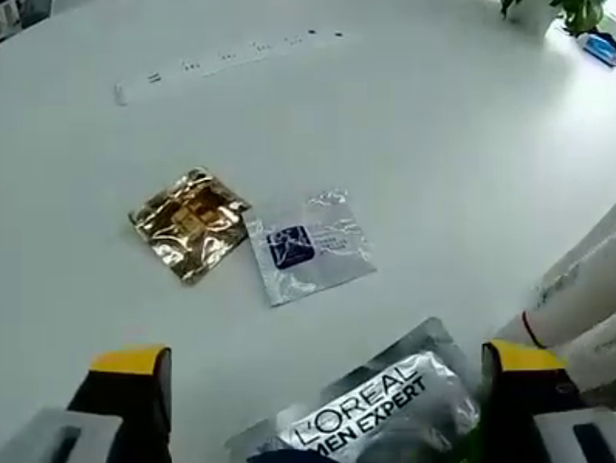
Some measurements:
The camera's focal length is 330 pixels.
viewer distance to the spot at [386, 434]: 12.9 cm
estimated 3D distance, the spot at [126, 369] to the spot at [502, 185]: 27.0 cm
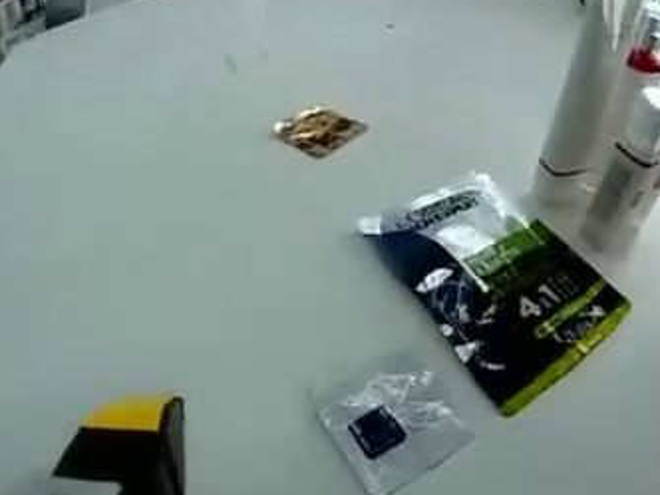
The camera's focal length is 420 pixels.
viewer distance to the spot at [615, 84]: 21.6 cm
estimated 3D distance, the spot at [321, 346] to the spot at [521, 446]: 12.1 cm
